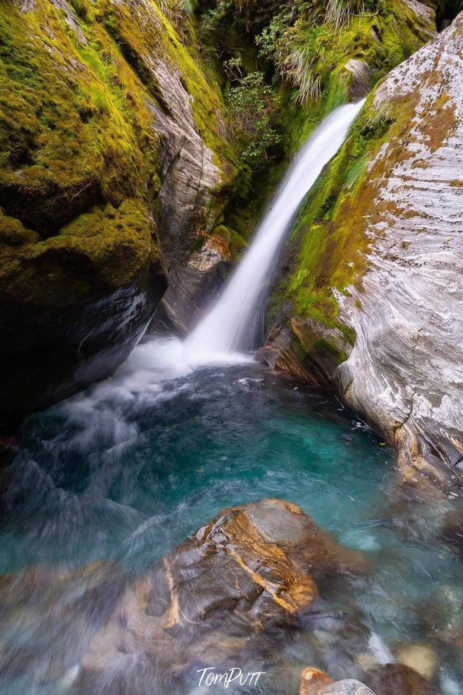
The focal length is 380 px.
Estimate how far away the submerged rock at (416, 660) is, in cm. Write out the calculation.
Edges: (398, 650), (435, 672)
True size ≈ 25.7 cm
Size in pixels = √((435 − 398)² + (672 − 650)²) = 43 px
Depth = focal length × true size ÷ size in pixels = 380 × 25.7 ÷ 43 = 227.1 cm
